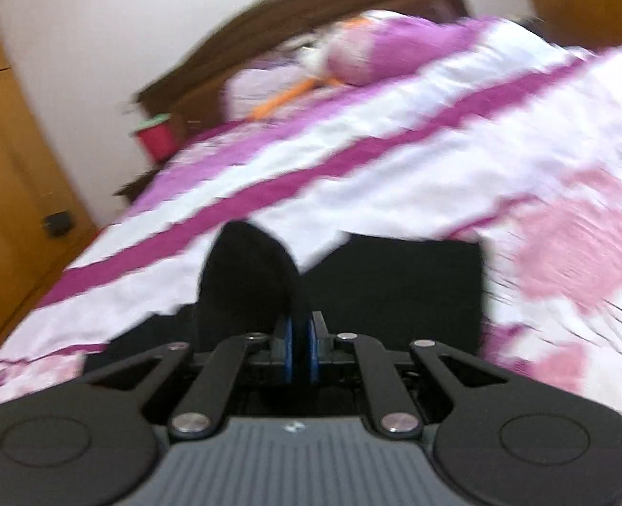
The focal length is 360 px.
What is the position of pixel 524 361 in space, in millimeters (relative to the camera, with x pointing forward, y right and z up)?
(179, 128, -66)

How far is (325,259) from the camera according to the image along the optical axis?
34.4 cm

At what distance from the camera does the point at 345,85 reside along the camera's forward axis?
1.141 meters

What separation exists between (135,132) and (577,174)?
2185 mm

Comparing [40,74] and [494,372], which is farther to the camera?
[40,74]

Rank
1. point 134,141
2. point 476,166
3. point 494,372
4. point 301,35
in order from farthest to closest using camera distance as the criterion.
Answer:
point 134,141
point 301,35
point 476,166
point 494,372

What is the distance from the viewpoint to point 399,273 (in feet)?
0.925

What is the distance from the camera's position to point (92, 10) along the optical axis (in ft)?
5.408

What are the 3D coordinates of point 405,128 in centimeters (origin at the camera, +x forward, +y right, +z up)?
(57.3, 16.4, 21.3)

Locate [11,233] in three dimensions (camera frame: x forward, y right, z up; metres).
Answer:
(1.667, -1.901, 0.096)

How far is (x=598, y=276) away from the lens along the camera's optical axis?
0.606 ft

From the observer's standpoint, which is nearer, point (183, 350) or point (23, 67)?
point (183, 350)

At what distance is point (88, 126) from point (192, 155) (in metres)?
1.272

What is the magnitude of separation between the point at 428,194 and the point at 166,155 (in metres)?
1.953

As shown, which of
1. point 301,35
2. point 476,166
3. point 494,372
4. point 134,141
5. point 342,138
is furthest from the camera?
point 134,141

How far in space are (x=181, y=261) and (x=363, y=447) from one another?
0.490 meters

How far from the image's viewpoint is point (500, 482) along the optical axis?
40mm

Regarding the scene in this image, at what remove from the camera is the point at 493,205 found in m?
0.292

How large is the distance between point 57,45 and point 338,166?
2.601 meters

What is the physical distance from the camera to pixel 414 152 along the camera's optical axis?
1.384ft

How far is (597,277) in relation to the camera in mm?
185

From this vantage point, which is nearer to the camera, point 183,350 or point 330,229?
point 183,350

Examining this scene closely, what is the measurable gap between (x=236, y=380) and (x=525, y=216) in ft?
0.909
